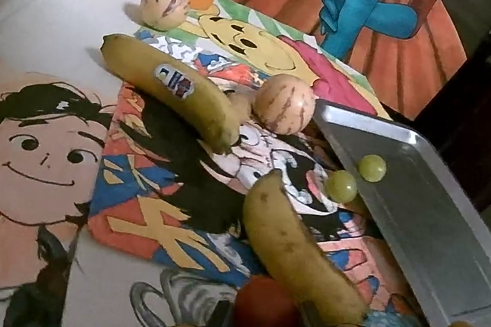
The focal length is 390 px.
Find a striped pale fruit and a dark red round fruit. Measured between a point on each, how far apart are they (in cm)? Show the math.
Striped pale fruit: pixel (283, 105), depth ≈ 31.0 cm
Dark red round fruit: pixel (265, 318), depth ≈ 13.9 cm
Offset across the image ≈ 12.9 cm
Depth offset = 31.0 - 13.9 = 17.1 cm
Straight-line distance = √(offset across the image² + depth offset²) = √(12.9² + 17.1²) = 21.4 cm
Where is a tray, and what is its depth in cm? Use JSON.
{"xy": [455, 266], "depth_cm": 33.8}
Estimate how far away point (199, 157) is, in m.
0.254
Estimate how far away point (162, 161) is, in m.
0.231
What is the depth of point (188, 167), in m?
0.241
